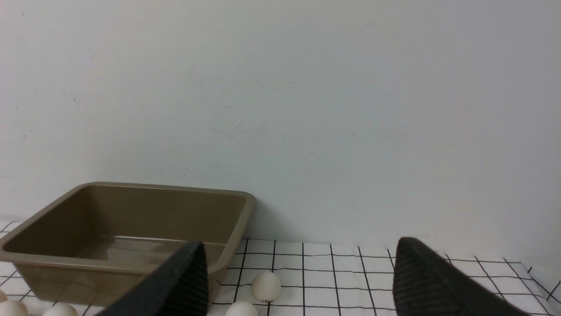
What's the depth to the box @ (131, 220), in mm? 677 millimeters.
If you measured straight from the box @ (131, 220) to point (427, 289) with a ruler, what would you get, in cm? 65.8 centimeters.
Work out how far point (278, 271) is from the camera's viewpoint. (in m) 0.610 meters.
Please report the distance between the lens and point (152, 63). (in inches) 23.7 inches.
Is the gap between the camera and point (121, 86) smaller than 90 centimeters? Yes.
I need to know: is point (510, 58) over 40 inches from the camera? No.
